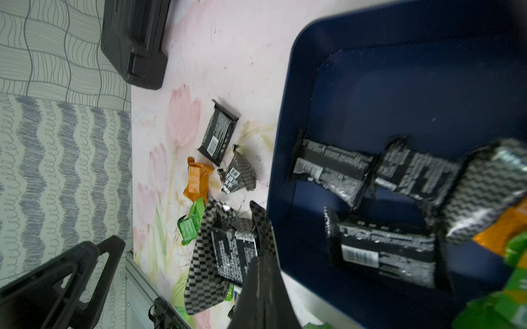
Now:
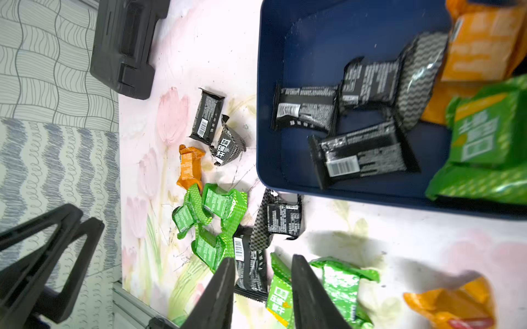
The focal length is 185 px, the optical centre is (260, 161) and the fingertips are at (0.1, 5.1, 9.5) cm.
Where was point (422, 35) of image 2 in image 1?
[507, 142]
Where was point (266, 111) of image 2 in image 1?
[283, 160]
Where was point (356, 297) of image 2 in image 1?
out of view
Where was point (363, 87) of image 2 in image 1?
[404, 178]
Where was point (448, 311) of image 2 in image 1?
out of view
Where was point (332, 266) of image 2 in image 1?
out of view
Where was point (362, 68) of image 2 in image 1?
[410, 153]
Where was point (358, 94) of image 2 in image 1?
[397, 184]
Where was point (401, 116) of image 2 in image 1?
[445, 229]
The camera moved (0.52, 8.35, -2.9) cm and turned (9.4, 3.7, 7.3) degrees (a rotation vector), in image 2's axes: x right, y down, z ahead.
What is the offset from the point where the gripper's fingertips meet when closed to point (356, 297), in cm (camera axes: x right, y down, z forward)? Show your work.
In image 1: out of view, so can't triangulate
Estimated depth ≈ 16.9 cm
Right of the camera ≈ 8.8 cm
Down from the camera ≈ 11.6 cm
From the fingertips = (right, down, depth) − fingertips = (8.8, 11.6, 16.9) − (0.1, 5.1, 9.5) = (8.7, 6.5, 7.4) cm
If I closed now, would that point be between the fingertips? no
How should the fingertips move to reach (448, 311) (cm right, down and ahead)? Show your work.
In image 1: out of view, so can't triangulate
Estimated depth ≈ 13.0 cm
Right of the camera ≈ 13.2 cm
Down from the camera ≈ 9.9 cm
From the fingertips = (right, down, depth) − fingertips = (13.2, 9.9, 13.0) − (0.1, 5.1, 9.5) = (13.1, 4.8, 3.5) cm
If I closed now, would that point be between the fingertips? no
